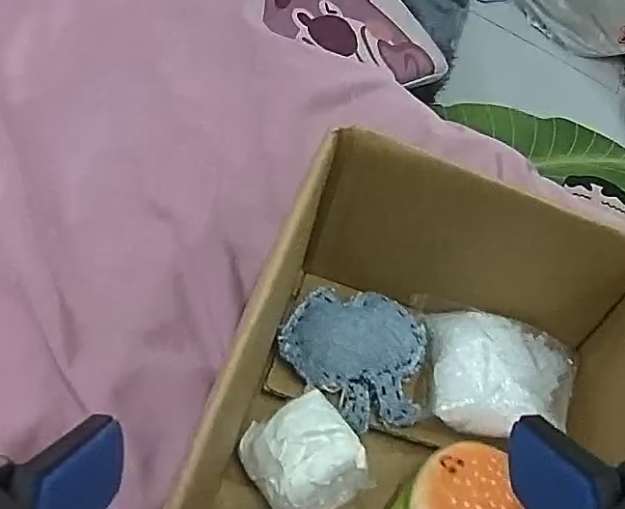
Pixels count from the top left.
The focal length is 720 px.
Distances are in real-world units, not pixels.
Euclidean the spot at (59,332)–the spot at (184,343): 55 millimeters
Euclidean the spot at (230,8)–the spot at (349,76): 88 millimeters
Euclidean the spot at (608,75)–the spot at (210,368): 1186 millimeters
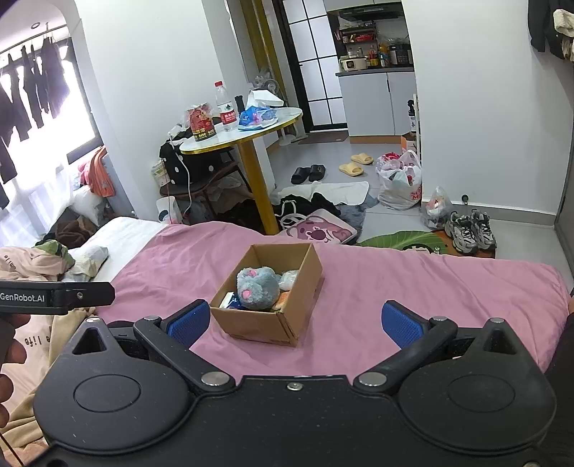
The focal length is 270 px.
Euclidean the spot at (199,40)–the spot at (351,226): 1472 millimeters
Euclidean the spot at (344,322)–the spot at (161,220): 1334 millimeters
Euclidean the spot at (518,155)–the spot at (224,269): 1442 millimeters
